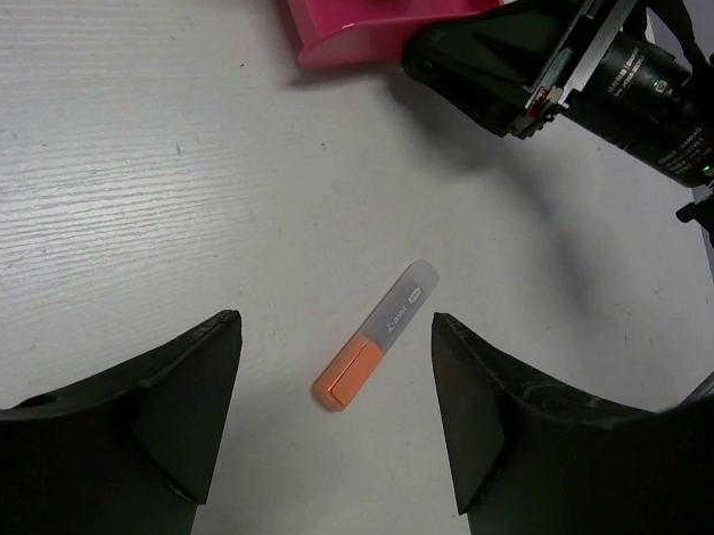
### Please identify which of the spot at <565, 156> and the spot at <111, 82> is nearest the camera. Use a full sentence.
Of the spot at <111, 82> and the spot at <565, 156>, the one nearer the lens is the spot at <111, 82>.

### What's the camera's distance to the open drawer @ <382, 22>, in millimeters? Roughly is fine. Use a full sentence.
The z-distance from the camera to the open drawer @ <382, 22> is 252 millimeters.

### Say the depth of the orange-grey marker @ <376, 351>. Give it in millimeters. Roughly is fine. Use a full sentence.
The distance between the lens and the orange-grey marker @ <376, 351> is 279 millimeters.

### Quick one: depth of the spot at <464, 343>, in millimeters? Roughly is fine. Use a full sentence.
In camera coordinates, the spot at <464, 343> has a depth of 111 millimeters.

